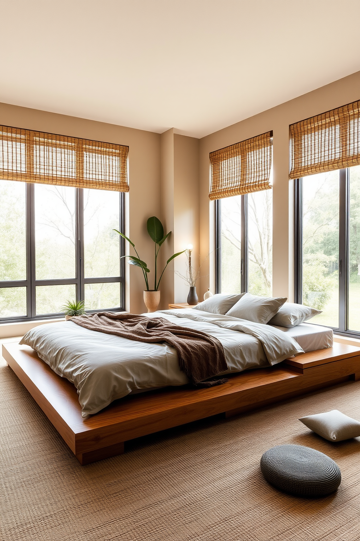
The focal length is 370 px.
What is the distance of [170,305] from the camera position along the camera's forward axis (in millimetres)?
5547

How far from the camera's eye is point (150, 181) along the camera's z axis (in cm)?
591

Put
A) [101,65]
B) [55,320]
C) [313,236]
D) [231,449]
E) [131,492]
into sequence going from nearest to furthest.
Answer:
[131,492] → [231,449] → [101,65] → [313,236] → [55,320]

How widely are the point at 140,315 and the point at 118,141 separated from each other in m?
3.06

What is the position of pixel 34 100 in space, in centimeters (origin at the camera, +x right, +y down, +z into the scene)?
(-182, -212, 461)

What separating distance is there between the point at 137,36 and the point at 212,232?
3142mm

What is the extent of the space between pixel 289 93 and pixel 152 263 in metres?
3.09

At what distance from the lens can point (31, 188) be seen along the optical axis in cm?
511

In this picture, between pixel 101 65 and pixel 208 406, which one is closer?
pixel 208 406

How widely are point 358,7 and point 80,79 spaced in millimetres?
2740

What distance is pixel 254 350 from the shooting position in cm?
295

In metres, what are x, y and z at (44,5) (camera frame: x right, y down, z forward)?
(-1.06, -2.07, 2.89)

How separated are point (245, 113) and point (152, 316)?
307 centimetres

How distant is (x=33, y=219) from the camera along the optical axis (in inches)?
202

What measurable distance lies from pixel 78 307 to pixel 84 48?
313cm

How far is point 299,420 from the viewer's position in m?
2.43

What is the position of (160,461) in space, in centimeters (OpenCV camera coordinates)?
(-11, 106, 206)

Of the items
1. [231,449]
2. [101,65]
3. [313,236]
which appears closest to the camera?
[231,449]

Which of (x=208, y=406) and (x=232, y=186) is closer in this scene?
(x=208, y=406)

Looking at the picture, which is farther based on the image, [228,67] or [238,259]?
[238,259]

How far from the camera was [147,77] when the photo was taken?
158 inches

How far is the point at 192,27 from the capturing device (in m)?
3.14

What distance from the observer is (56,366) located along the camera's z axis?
2.71 m
